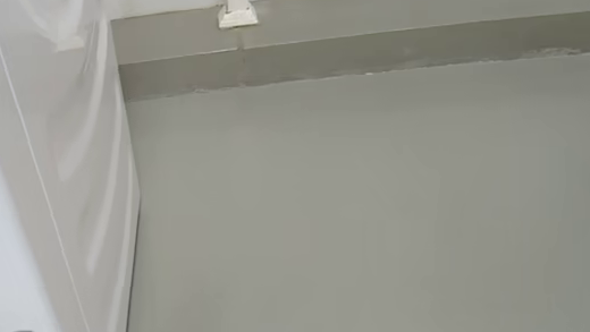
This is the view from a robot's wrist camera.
Estimate how far from the lens the spot at (258, 245) is. (in centimetres) Reply in plain English. The distance between the camera and the spot at (258, 245) comes out to 68.7 cm.
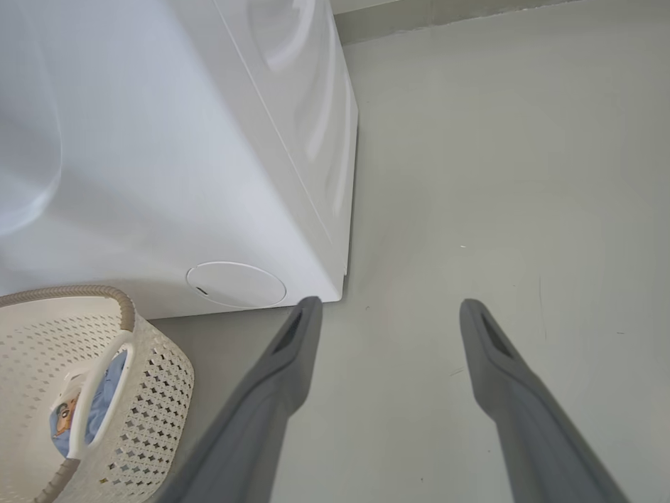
Estimate how far from the lens the spot at (23, 260) is. (in centimetres) Reply in plain English. The distance between the camera and the spot at (23, 260) comes out to 39.6 cm.
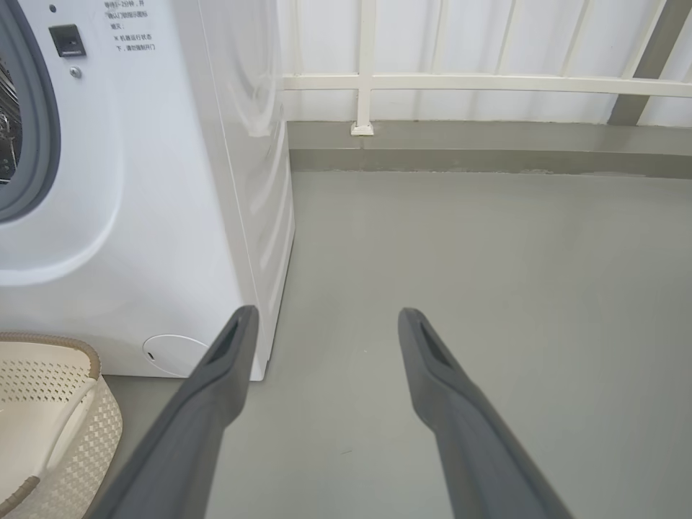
Estimate how far from the lens the spot at (678, 194) is. (in centimetres) Reply in plain English. The distance between the camera and the spot at (678, 194) comes out to 93.5 cm.
